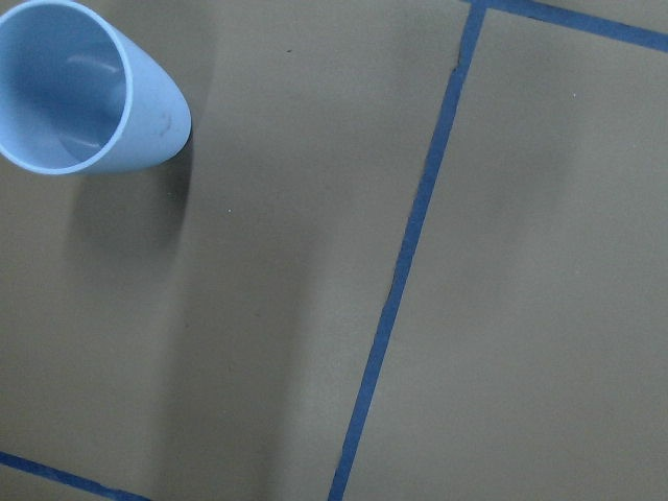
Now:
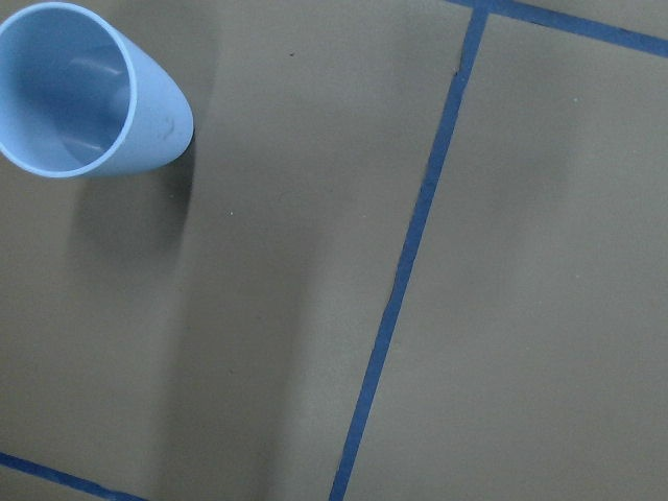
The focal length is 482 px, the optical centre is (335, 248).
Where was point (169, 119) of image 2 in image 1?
[166, 116]
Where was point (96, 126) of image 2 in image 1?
[93, 124]
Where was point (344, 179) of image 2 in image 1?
[343, 175]
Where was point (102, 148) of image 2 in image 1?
[99, 146]
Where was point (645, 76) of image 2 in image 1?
[644, 71]
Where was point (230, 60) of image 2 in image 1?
[227, 56]
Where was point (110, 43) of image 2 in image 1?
[106, 39]
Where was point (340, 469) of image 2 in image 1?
[340, 466]
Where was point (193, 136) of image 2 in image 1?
[191, 133]
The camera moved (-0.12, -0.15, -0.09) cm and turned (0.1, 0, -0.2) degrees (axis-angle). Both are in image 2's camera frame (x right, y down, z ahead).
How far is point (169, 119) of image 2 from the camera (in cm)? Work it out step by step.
Match in image 1: (166, 116)
Lens distortion: small
Without the rotation = (166, 116) rotated by (-0.1, 0, 0.2) degrees = (167, 116)
Parallax in y = 116 - 119 = -3 px, too small to triangulate
Depth ≈ 26.6 cm
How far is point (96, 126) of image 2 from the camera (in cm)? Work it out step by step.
Match in image 1: (93, 124)
Lens distortion: small
Without the rotation = (93, 124) rotated by (-0.1, 0, 0.2) degrees = (94, 124)
Parallax in x = 94 - 96 = -2 px, too small to triangulate
Depth ≈ 30.3 cm
